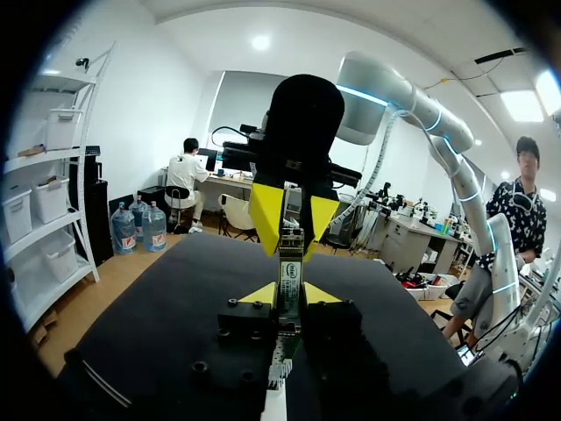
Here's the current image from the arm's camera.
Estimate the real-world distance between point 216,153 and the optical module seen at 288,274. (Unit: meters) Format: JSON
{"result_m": 3.01}
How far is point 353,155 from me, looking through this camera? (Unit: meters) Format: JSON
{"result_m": 2.82}
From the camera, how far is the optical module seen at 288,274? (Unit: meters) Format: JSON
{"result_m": 0.11}
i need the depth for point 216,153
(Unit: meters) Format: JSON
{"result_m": 2.70}
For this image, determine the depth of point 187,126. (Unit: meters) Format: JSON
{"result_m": 2.51}
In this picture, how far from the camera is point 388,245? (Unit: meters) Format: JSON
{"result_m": 1.84}
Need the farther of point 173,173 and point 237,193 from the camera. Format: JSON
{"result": "point 237,193"}
